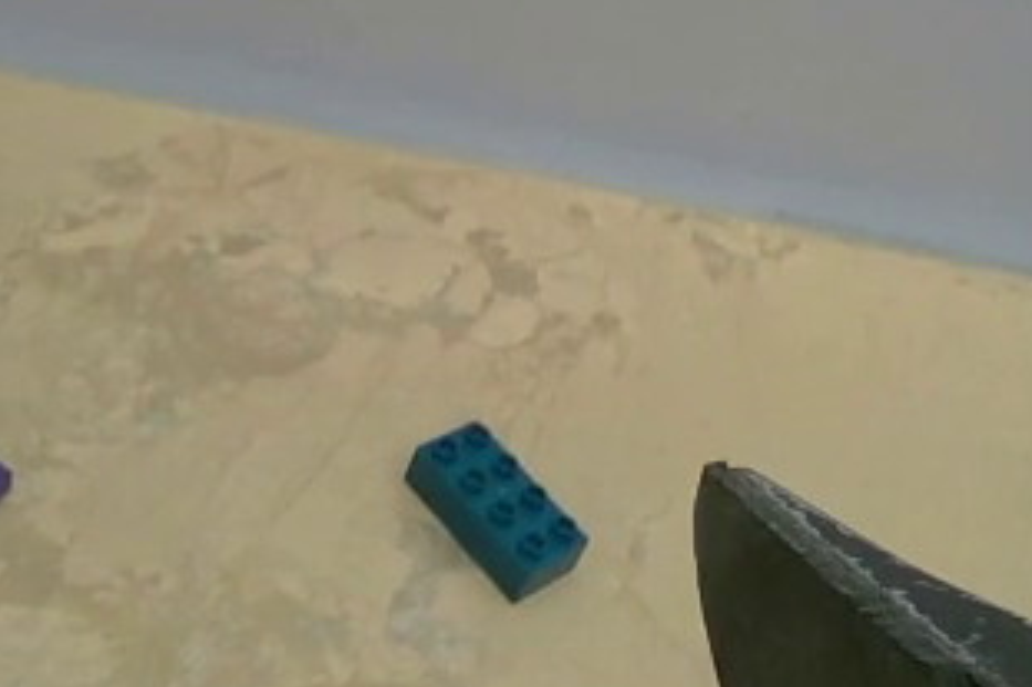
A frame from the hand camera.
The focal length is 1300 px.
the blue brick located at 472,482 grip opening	3.6 centimetres
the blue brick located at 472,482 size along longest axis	6.4 centimetres
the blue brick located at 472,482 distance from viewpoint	46.3 centimetres
